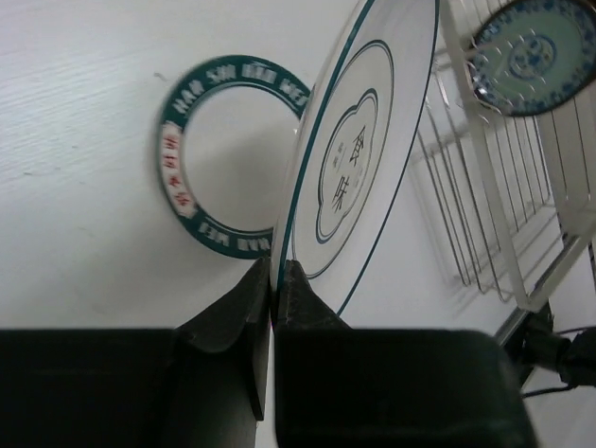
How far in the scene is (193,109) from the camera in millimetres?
317

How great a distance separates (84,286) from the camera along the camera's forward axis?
0.281m

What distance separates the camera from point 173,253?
31.8 centimetres

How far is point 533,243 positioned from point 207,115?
618 millimetres

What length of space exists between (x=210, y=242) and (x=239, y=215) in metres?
0.042

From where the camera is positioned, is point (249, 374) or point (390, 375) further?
point (249, 374)

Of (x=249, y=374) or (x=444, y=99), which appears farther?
(x=444, y=99)

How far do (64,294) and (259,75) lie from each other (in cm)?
24.9

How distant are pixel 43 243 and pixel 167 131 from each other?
0.127m

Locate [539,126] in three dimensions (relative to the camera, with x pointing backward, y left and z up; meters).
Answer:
(-0.700, -0.454, 0.183)

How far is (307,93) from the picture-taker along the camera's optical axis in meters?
0.377

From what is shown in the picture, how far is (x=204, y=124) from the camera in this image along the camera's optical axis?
32.7 centimetres

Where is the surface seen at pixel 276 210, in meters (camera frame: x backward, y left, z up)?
(-0.368, 0.021, 0.013)

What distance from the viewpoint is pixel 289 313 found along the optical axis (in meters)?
0.089

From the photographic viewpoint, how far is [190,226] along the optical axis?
1.017ft

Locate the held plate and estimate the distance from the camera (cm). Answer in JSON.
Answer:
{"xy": [360, 137], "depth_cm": 18.7}

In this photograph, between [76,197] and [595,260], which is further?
[595,260]

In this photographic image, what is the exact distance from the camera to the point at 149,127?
0.303 meters
